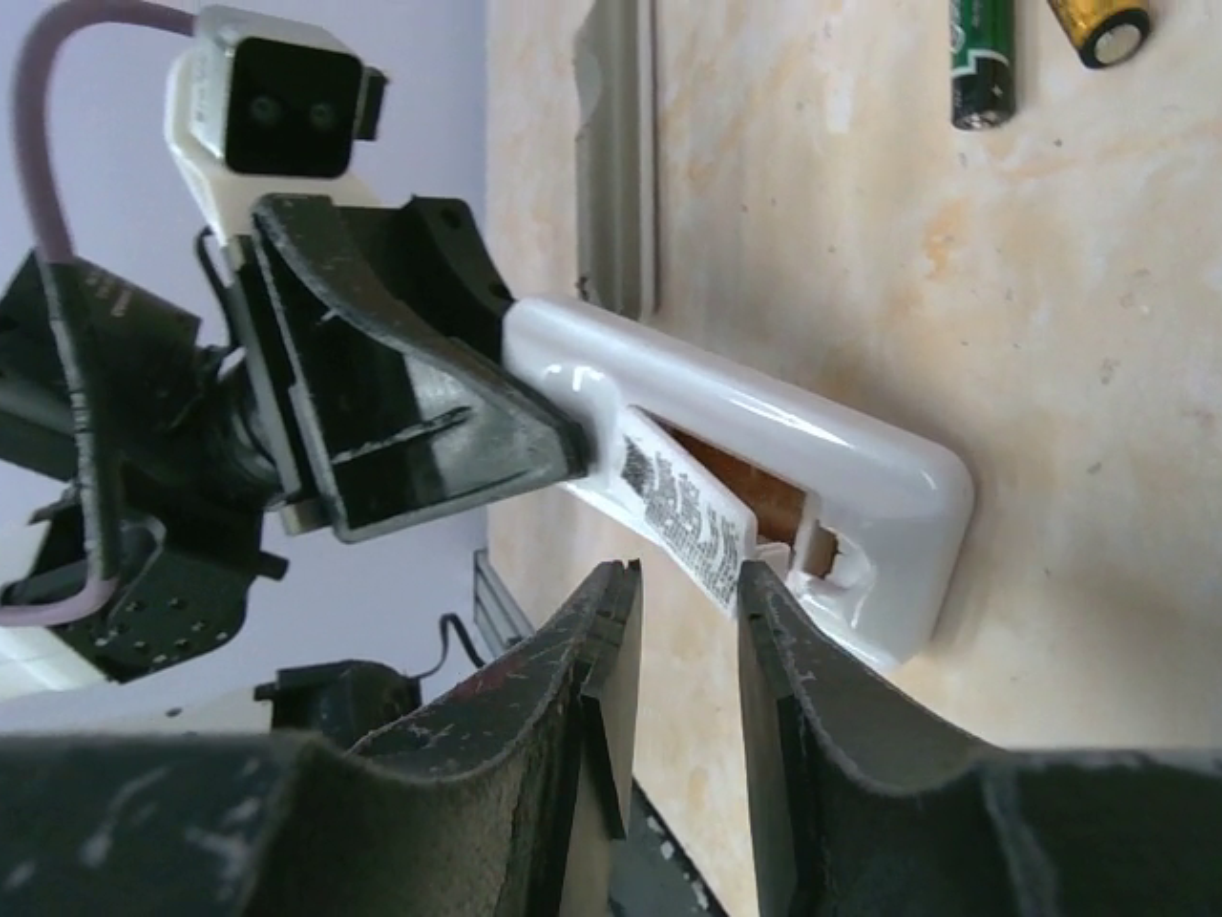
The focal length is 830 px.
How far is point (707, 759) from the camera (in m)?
0.29
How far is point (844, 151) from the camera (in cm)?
19.8
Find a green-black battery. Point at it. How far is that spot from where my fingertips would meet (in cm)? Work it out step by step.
Where the fingertips would meet: at (682, 578), depth ≈ 14.9 cm
Green-black battery: at (970, 100), depth ≈ 14.6 cm
Forward = object depth − fingertip depth = 14.6 − 14.9 = -0.3 cm
Right of the fingertips ≈ 5.1 cm
Down from the fingertips ≈ -8.5 cm
Distance = √(forward² + right² + down²) = √((-0.3)² + 5.1² + (-8.5)²) = 9.9 cm
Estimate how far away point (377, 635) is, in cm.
75.4
